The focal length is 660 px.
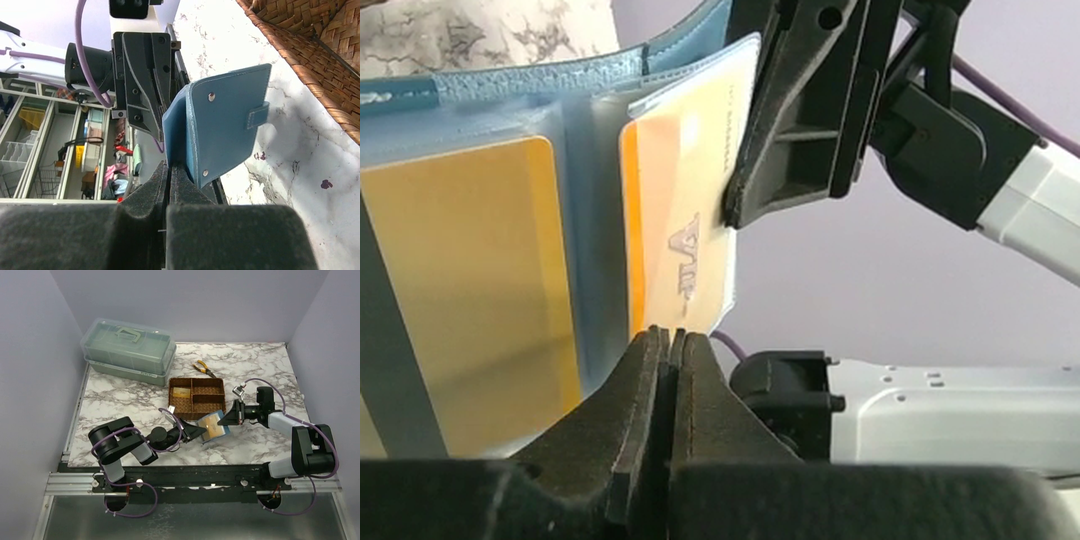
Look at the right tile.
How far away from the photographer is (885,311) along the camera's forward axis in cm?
71.4

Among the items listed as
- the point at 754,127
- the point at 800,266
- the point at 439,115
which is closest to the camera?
the point at 439,115

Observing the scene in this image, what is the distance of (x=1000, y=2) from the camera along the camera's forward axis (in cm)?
59.7

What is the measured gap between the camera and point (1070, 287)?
0.685 meters

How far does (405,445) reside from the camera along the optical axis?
0.468 ft

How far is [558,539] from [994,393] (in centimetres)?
39.5

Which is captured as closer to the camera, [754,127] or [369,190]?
[369,190]

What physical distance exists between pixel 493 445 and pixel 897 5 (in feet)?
0.667

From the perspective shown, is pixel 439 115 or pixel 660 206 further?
pixel 660 206

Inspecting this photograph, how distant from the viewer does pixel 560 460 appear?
0.077 metres

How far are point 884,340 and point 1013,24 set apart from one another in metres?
0.339

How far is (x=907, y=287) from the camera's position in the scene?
70.3 centimetres

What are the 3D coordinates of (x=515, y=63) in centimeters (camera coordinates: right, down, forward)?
(-11.9, -12.1, 37.8)

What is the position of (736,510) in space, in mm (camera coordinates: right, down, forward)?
(1, 12, 32)

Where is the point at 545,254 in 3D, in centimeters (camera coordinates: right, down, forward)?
(-3.9, -0.4, 14.5)

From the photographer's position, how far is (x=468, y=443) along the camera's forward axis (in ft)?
0.512

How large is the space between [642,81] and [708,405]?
0.076m

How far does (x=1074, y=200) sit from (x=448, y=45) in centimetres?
31.6

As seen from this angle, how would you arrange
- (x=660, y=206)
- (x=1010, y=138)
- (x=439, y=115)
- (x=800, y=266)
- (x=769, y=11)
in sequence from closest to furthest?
(x=439, y=115), (x=660, y=206), (x=769, y=11), (x=1010, y=138), (x=800, y=266)

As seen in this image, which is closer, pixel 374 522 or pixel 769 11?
pixel 374 522

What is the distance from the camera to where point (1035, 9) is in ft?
1.961

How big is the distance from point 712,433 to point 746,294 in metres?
0.637

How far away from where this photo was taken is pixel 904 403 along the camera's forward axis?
0.395 meters
